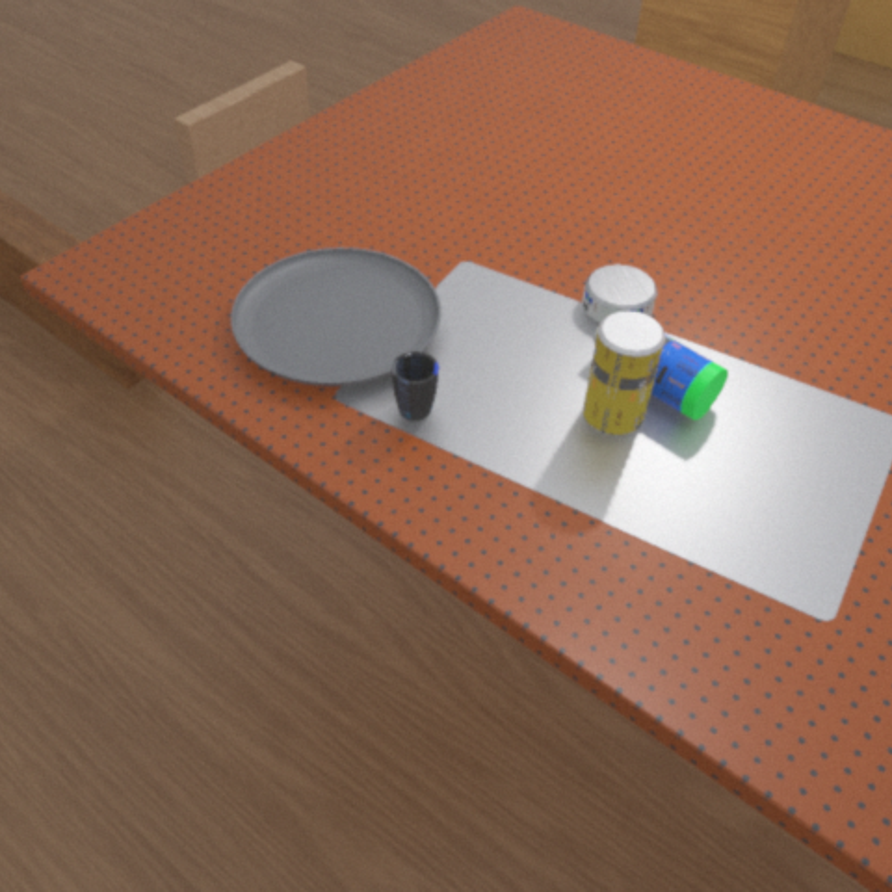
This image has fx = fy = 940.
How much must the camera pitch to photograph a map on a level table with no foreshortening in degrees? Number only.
42

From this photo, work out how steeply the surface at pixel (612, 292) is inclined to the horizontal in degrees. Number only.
1

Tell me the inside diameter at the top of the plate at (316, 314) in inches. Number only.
9.6

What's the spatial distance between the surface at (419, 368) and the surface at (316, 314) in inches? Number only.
7.3

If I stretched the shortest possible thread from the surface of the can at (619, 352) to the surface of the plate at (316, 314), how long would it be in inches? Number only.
7.4

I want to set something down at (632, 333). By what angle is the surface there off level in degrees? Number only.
0

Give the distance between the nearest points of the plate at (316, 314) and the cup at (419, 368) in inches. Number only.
1.0

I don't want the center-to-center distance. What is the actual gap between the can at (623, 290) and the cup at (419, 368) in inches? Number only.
9.3

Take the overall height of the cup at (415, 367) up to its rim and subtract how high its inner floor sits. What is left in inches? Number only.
2.2

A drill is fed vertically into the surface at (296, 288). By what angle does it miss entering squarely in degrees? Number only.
0

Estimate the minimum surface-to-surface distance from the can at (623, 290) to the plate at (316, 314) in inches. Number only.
6.9

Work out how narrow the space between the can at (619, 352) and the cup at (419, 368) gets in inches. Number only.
6.2

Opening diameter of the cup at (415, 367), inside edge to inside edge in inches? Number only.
1.7

